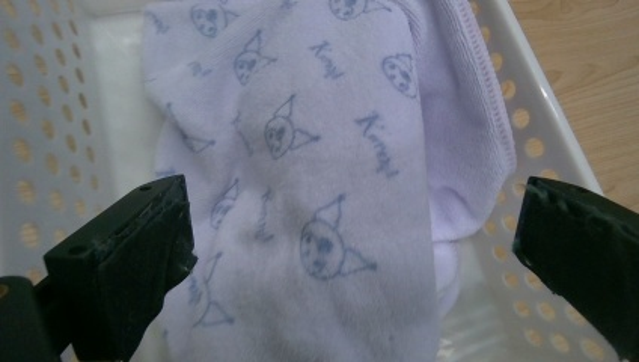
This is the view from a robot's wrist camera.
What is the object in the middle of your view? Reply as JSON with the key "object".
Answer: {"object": "towel"}
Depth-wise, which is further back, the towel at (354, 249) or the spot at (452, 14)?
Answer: the spot at (452, 14)
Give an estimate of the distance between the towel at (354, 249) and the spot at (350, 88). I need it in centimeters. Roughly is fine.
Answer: ~6 cm
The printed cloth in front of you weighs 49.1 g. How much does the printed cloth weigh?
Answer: 49.1 g
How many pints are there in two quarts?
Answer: There are four pints in two quarts.
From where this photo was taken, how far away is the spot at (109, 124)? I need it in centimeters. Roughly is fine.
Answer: ~19 cm
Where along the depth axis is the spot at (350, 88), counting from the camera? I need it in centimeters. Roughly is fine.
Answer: ~13 cm
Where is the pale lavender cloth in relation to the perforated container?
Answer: Inside it
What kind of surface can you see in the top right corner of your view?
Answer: A light wood-look surface
